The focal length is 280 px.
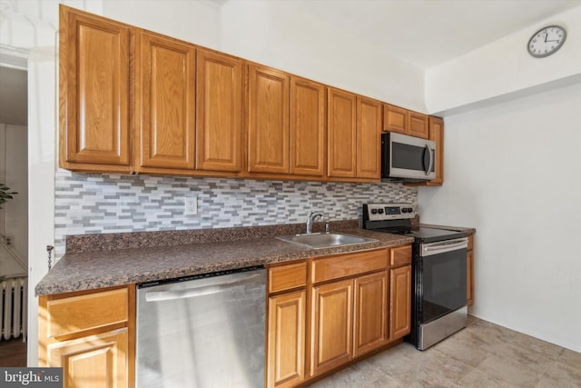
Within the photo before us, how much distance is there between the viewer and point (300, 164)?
6.68 feet

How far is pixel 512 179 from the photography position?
104 inches

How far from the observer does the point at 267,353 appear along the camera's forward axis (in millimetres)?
1561

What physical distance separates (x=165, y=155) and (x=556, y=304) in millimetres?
3319

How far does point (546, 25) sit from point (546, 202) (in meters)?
1.46

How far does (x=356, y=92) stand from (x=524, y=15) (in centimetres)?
138

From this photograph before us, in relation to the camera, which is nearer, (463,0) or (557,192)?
(463,0)

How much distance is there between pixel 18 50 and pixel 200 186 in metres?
1.17

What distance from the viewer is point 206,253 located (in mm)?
1579

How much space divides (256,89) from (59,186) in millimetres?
1281

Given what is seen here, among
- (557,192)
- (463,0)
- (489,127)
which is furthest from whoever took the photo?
(489,127)

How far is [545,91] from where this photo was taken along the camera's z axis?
8.00ft

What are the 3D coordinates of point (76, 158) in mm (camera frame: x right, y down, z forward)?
(-1049, -174, 1353)

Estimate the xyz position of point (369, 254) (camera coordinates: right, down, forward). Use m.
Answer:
(0.57, 0.44, 2.00)

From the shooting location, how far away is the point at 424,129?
9.78 feet

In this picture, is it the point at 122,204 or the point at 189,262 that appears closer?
the point at 189,262

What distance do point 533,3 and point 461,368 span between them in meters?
2.75

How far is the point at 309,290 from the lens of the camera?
67.9 inches

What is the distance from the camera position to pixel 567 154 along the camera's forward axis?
7.63 feet

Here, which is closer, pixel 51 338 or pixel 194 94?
pixel 51 338

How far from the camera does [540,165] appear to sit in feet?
8.12

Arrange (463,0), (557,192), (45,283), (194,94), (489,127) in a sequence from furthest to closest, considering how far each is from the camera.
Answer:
(489,127), (557,192), (463,0), (194,94), (45,283)

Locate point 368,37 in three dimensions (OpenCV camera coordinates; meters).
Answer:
(0.72, -1.45, 2.55)
